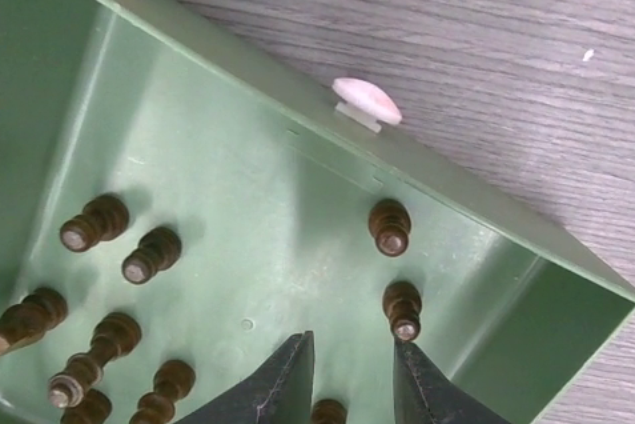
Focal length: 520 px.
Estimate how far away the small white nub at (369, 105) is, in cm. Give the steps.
Real size ≈ 2.0 cm
Opposite edges: (333, 84), (398, 122)
Size in the image = √((398 − 333)² + (122 − 84)²) = 75 px
Depth = focal length × real size / size in the image = 520 × 2.0 / 75 = 13.9 cm
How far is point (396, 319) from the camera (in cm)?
18.7
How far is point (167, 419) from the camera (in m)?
0.201
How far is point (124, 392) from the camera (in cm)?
23.0
